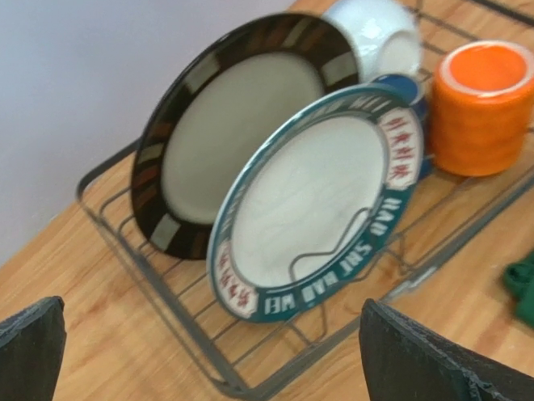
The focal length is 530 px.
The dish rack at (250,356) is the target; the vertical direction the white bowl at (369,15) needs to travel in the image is down.
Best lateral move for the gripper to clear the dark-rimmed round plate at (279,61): left.
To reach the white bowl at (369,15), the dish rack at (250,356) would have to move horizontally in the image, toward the right.
